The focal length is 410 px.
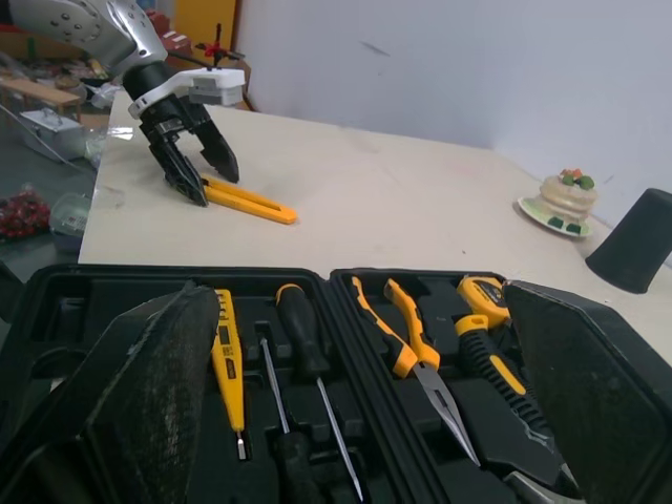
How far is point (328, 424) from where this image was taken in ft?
0.74

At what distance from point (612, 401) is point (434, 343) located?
241mm

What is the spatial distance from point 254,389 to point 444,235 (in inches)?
13.46

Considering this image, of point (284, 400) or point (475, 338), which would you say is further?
point (475, 338)

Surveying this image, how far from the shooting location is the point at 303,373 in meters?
0.25

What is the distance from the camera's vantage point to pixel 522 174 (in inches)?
32.52

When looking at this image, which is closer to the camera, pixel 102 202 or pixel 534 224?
pixel 102 202

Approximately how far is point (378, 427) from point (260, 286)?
0.14m

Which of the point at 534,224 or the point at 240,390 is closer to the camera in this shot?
the point at 240,390

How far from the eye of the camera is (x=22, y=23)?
0.36 metres

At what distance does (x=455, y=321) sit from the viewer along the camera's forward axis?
0.34 metres

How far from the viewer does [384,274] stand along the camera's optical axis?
1.143ft

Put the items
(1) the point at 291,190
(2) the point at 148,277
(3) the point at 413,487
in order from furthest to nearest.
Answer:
(1) the point at 291,190
(2) the point at 148,277
(3) the point at 413,487

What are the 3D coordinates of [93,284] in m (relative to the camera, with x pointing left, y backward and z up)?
(0.156, -0.262, -0.020)

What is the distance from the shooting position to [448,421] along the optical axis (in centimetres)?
24.2

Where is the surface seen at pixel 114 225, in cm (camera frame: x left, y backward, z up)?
(19.1, -35.2, 2.3)

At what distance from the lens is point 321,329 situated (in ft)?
0.93

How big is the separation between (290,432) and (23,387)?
5.05 inches

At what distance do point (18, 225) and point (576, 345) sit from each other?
1649 mm

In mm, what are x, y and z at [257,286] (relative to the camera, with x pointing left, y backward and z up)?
(59, -307, -25)

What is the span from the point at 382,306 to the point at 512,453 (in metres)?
0.13

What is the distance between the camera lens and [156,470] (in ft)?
0.21

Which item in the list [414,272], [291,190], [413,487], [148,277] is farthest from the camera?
[291,190]
